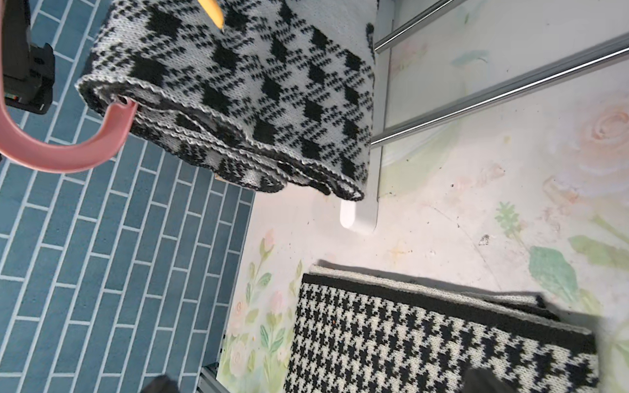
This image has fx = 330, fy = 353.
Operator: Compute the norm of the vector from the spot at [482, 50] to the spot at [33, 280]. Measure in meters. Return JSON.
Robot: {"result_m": 0.822}
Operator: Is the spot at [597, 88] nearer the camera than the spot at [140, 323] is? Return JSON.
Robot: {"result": true}
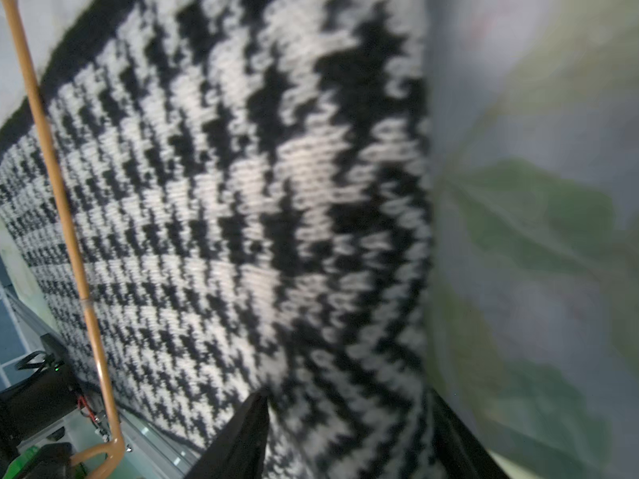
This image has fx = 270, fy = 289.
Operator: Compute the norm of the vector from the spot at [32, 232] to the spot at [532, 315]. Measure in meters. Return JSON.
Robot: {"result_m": 0.329}
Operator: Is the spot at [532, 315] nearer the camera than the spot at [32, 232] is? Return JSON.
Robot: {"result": true}
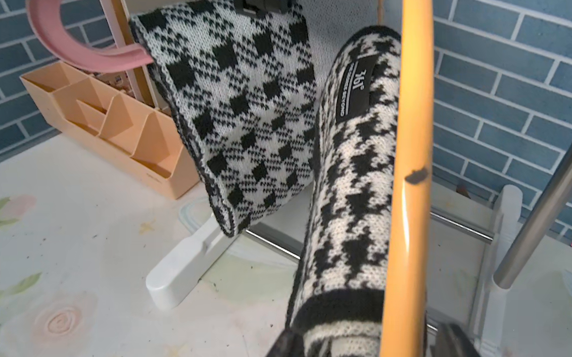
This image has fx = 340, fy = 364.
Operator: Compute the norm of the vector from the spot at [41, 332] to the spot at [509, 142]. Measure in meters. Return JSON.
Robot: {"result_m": 0.650}
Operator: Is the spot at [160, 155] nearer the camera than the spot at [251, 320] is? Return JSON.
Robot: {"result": false}
